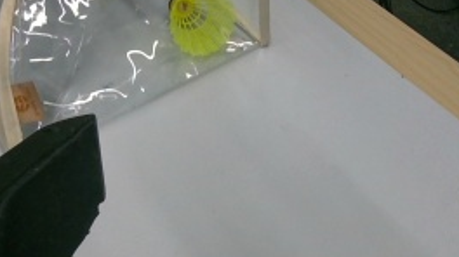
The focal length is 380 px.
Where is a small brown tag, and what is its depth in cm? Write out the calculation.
Pixel: (26, 101)
Edges: (23, 84), (33, 122)
Size in pixels = √((33 − 23)² + (122 − 84)²) = 39 px
True size ≈ 3.0 cm
Distance from the camera = focal length × true size / size in pixels = 380 × 3.0 / 39 = 29.2 cm
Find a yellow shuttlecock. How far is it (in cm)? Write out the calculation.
Pixel: (200, 7)
Edges: (171, 20), (235, 20)
Size in pixels = 235 − 171 = 64 px
True size ≈ 6.4 cm
Distance from the camera = focal length × true size / size in pixels = 380 × 6.4 / 64 = 38.0 cm
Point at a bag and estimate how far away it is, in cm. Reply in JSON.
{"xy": [106, 4], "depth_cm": 36.2}
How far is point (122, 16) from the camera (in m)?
0.393
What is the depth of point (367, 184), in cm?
30.5
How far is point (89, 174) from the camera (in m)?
0.080
